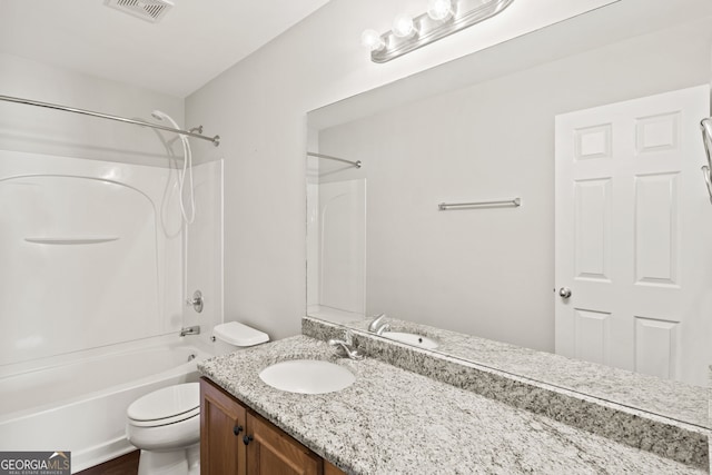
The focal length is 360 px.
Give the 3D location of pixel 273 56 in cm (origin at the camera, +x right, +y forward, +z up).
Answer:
(-48, 208, 105)

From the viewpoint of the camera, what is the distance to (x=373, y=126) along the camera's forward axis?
1550mm

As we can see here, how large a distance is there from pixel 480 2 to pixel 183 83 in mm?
2305

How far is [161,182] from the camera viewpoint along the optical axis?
2.90m

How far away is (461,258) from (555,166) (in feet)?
1.37

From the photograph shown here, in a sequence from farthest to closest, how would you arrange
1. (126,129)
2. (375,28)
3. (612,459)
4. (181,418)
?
(126,129)
(181,418)
(375,28)
(612,459)

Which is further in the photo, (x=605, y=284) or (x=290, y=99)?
(x=290, y=99)

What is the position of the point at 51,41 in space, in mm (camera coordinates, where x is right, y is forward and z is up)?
(-1754, 2068, 1129)

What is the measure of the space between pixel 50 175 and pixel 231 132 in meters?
1.23

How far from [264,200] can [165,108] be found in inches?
59.3

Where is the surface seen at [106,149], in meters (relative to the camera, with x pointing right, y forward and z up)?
(-1.83, 2.63, 0.64)

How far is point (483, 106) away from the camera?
3.96ft

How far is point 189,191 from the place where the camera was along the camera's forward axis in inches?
114

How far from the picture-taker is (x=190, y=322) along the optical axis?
9.41ft

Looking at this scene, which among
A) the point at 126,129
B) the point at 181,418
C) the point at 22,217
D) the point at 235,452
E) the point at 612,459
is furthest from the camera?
the point at 126,129

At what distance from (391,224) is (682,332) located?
941mm

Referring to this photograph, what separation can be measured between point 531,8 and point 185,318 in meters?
3.01

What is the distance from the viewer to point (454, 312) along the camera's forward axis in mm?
1287

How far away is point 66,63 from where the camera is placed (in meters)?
2.35

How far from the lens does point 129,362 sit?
2621mm

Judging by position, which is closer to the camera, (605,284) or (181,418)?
(605,284)

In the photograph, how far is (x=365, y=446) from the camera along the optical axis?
0.86m

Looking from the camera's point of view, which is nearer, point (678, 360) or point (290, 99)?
point (678, 360)
